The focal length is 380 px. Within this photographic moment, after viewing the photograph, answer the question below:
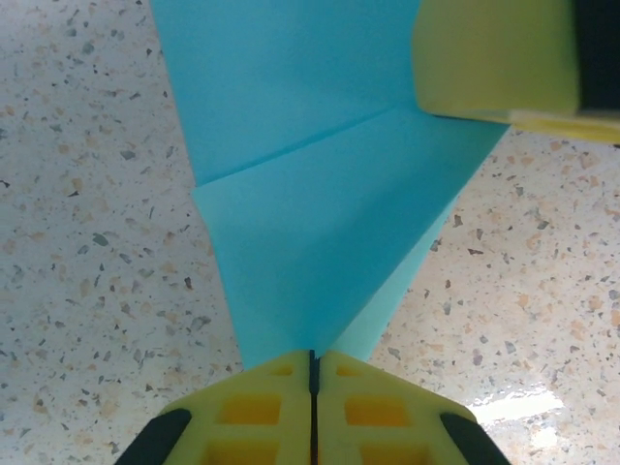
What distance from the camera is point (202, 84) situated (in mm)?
112

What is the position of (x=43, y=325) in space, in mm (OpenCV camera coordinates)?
(-80, 28, 111)

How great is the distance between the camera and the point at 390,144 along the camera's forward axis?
10.8cm

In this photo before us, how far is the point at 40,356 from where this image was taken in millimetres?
111

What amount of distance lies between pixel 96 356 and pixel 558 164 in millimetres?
146

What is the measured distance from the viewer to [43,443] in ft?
0.361

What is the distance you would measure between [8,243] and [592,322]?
0.173 m

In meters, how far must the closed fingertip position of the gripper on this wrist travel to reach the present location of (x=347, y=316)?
0.020

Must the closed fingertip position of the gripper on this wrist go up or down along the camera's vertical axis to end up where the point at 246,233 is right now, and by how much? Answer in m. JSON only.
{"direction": "up", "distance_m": 0.034}

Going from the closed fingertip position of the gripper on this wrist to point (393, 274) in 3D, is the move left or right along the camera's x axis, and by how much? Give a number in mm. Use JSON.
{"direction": "right", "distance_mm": 23}

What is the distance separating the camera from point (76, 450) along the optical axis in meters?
0.110

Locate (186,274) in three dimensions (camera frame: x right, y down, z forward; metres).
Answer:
(-0.036, 0.013, 0.110)

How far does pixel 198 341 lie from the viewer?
110mm

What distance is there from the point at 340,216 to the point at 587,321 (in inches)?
3.01

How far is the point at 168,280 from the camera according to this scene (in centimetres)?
11.0

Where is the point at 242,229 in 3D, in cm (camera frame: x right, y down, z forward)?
(-2.0, -0.1, 11.0)

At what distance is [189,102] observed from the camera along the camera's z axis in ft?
0.368

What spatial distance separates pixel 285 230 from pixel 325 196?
0.049ft

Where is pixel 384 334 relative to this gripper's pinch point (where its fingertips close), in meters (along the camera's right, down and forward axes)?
(0.020, -0.005, 0.015)

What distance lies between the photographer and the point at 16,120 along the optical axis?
11.3 centimetres

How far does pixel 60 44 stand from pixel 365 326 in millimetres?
125

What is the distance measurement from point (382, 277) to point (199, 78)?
7.9cm
